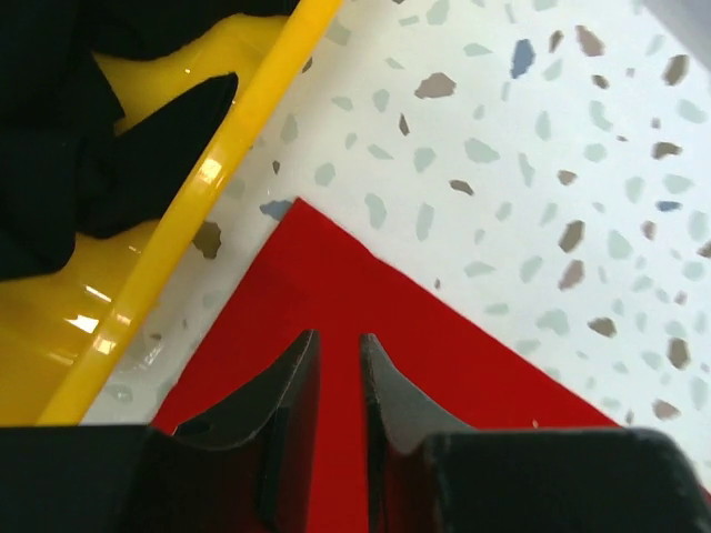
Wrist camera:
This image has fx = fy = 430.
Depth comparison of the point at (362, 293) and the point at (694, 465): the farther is the point at (694, 465).
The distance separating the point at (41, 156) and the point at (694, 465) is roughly 39.3 cm.
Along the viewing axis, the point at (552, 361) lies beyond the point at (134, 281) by 11.0 cm.
